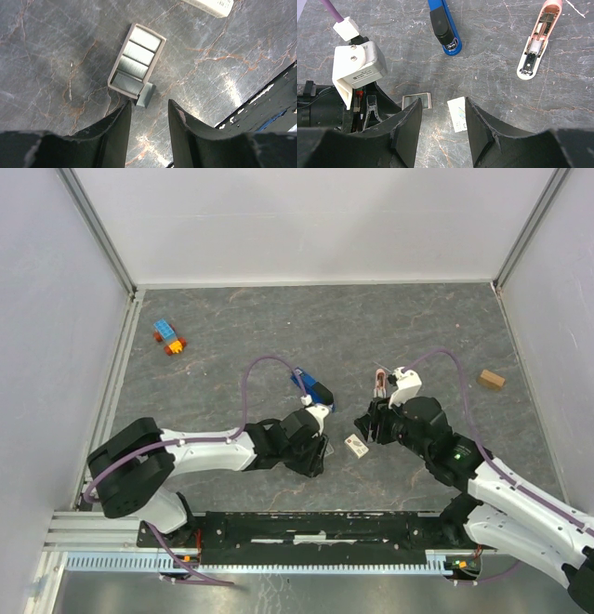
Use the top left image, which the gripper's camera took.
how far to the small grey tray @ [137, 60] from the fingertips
About 4.4cm.

